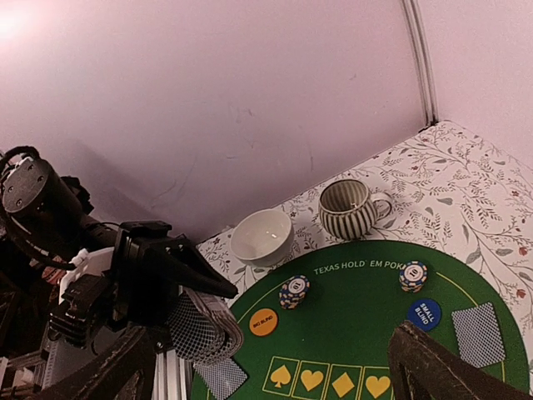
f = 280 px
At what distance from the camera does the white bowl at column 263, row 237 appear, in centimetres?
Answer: 53.6
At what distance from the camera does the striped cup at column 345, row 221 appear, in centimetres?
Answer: 43.9
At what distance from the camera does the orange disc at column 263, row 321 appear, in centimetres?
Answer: 42.5
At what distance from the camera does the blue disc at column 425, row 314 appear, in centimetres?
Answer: 32.1
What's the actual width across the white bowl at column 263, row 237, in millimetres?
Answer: 114
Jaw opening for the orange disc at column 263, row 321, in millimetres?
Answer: 49
